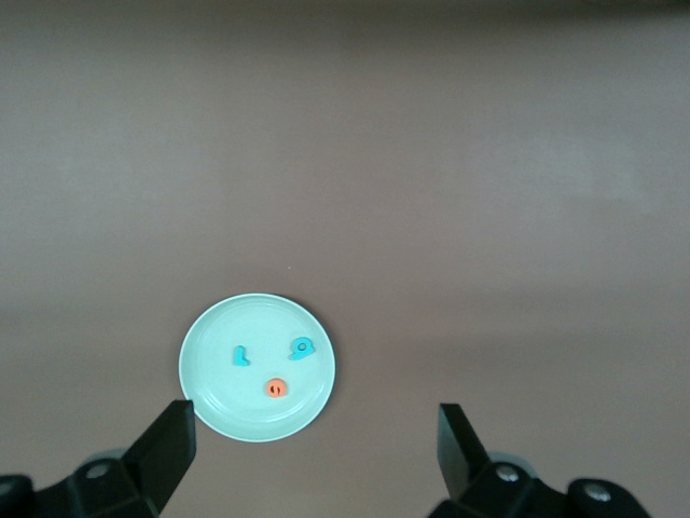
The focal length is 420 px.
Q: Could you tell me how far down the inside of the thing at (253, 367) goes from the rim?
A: ~0.7 in.
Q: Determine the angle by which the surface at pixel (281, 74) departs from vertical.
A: ~90°.
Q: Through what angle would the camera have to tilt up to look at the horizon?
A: ~84°.
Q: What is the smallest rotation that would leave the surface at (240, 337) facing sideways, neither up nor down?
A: ~88°.
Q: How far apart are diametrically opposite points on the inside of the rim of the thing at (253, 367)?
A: ~7.4 in.
